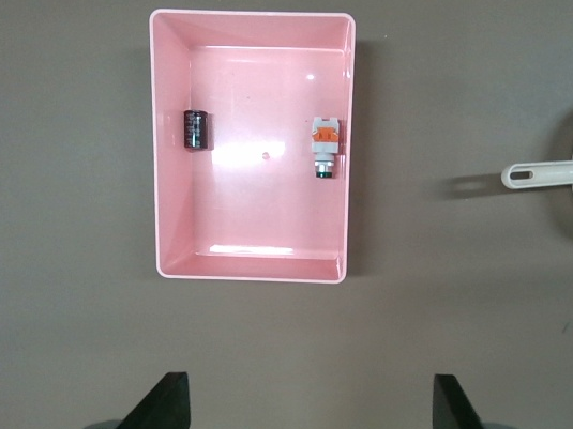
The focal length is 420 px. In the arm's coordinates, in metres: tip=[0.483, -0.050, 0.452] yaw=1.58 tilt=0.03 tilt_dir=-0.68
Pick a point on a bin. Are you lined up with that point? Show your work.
Bin: at (163, 141)
Spot straight below the gripper: (336, 250)
Gap right in the image ≈ -0.211 m
Gap up in the image ≈ 0.151 m
Image right, in the arm's axes = (cos(yaw), sin(yaw)) = (cos(1.58), sin(1.58)) = (-0.009, 1.000)
Image up, in the arm's axes = (-sin(yaw), cos(yaw)) = (-1.000, -0.009)
Move = gap right * image right + gap up * image up = -0.211 * (-0.009, 1.000) + 0.151 * (-1.000, -0.009) = (-0.149, -0.212) m
Target = tip + move = (0.483, -0.050) + (-0.149, -0.212) = (0.334, -0.262) m
Distance to move = sqrt((-0.149)^2 + (-0.212)^2) = 0.259 m
Lined up (within 0.02 m)? 0.259 >= 0.02, so no
